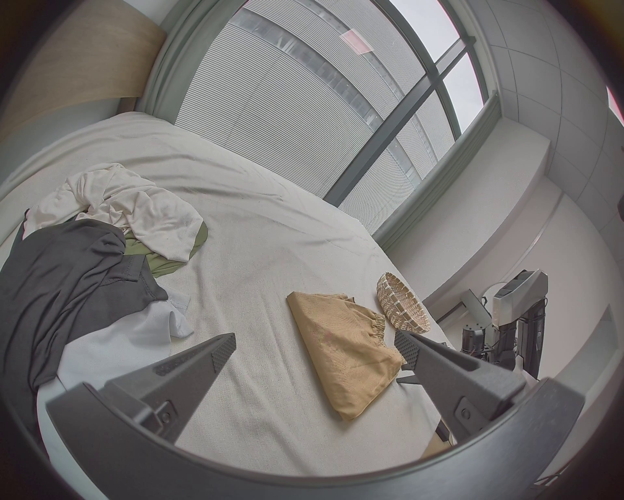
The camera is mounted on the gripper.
1. From the camera's point of view, which is nearer: the spot at pixel (313,139) or the spot at pixel (256,328)?
spot at pixel (256,328)
2. Distance of the spot at pixel (231,391) from the lens? Use cm. Round it. Digits only.
16
3. In this photo, does the spot at pixel (181,269) lie less than 20 centimetres from the point the shot was taken from?
no
4. Estimate the true distance between the spot at pixel (420,282) and the spot at pixel (256,328). Use cm. Round it. Digits only.
202
5. Depth-wise, the spot at pixel (285,313) or the spot at pixel (420,282): which comes first?
spot at pixel (285,313)
